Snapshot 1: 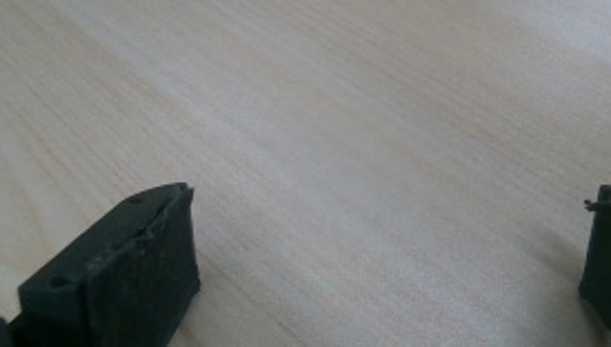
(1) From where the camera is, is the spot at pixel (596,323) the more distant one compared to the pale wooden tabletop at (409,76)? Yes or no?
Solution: no
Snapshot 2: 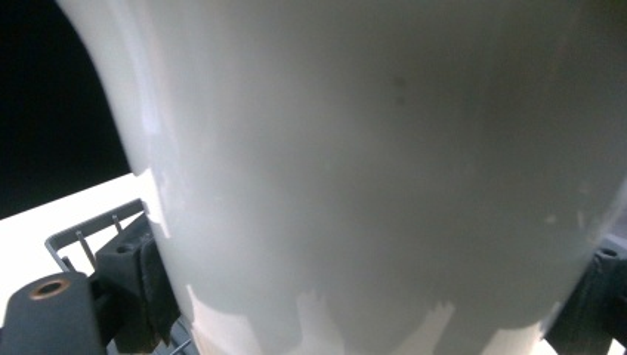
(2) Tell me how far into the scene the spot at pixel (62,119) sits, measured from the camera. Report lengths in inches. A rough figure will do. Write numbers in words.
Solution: seventeen inches
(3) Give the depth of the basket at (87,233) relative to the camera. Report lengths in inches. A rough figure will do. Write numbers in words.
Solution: eight inches
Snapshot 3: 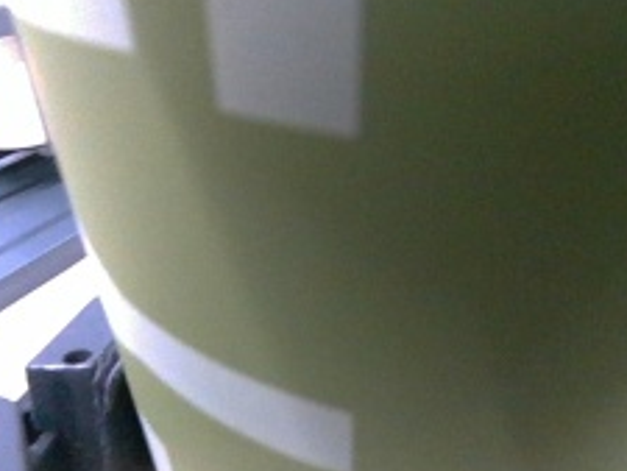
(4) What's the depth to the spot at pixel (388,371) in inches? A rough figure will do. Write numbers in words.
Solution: two inches
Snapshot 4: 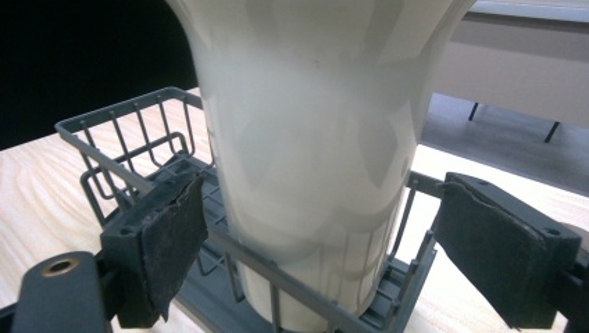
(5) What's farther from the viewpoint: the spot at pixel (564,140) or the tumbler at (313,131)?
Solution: the spot at pixel (564,140)
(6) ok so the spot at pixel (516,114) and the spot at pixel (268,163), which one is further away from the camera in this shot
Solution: the spot at pixel (516,114)
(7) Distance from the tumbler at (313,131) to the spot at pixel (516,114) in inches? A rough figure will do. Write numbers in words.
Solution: ninety-nine inches
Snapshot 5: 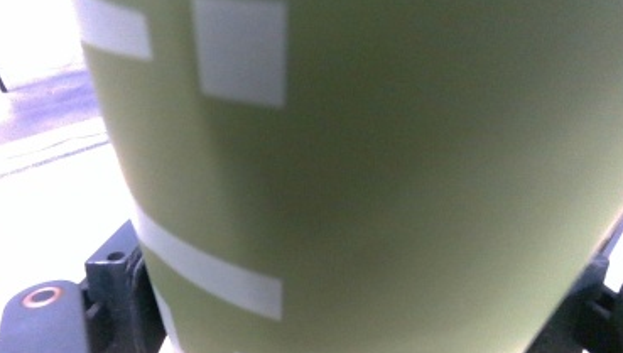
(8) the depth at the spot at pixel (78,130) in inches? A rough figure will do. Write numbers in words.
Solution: fifty-eight inches
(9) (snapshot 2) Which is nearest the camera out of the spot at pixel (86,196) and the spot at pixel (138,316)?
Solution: the spot at pixel (138,316)
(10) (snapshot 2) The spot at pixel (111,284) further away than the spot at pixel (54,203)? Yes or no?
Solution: no
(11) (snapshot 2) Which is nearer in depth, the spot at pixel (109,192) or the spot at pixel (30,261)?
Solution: the spot at pixel (30,261)
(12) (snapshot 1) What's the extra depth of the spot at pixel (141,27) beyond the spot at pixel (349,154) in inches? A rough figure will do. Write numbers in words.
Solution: one inch
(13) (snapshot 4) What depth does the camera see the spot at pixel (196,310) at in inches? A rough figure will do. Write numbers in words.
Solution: seven inches
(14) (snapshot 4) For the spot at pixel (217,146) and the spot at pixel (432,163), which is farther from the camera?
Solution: the spot at pixel (432,163)
